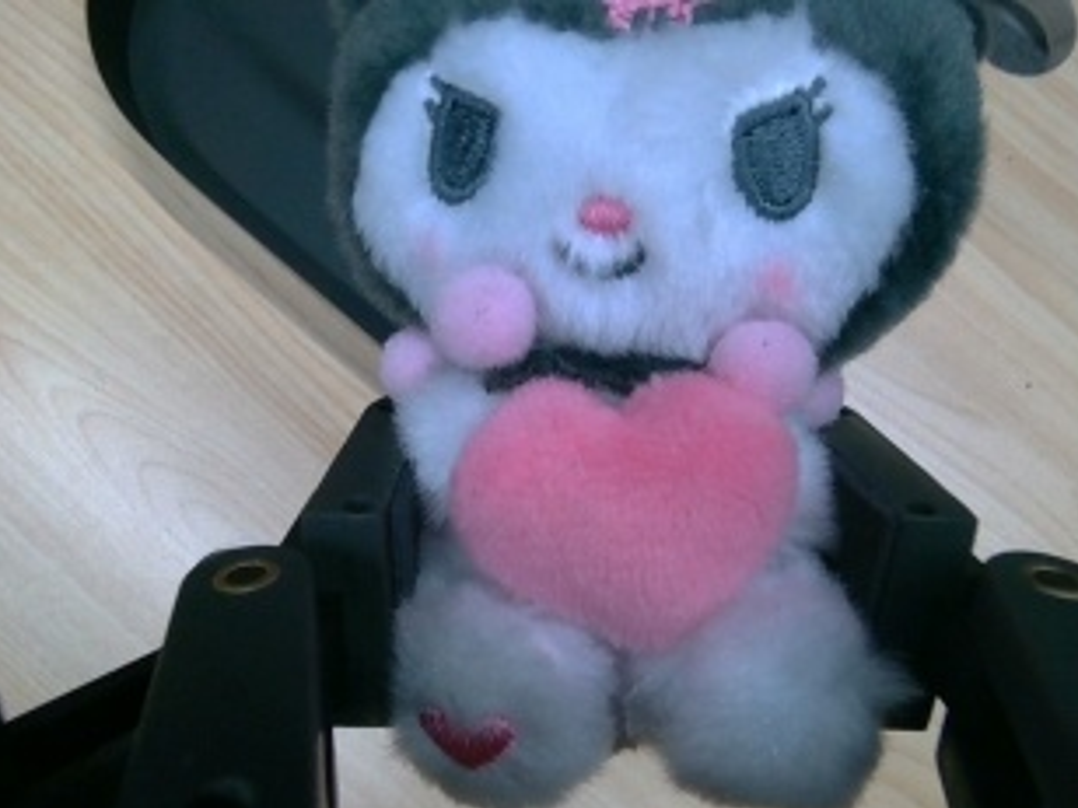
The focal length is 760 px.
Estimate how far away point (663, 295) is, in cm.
7.7
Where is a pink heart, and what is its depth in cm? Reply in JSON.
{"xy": [621, 505], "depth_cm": 7.3}
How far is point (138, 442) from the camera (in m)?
0.283
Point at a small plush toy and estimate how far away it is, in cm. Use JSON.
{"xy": [659, 183], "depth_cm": 7.4}
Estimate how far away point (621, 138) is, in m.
0.074
